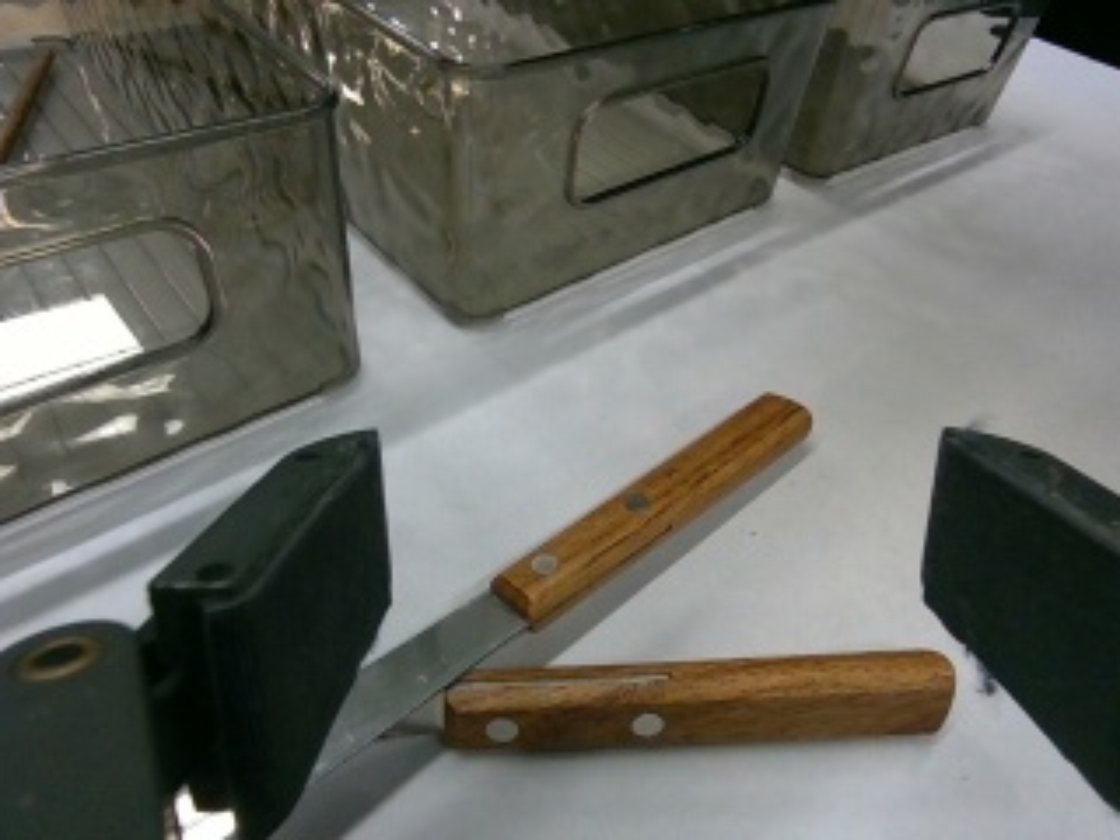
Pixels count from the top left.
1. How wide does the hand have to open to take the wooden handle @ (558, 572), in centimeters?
1.3 cm
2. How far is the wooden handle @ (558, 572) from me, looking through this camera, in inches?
6.0 in
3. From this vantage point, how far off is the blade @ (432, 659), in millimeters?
141 mm
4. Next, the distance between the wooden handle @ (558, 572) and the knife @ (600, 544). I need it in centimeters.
1.2 cm
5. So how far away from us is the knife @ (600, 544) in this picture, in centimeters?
16.0 cm
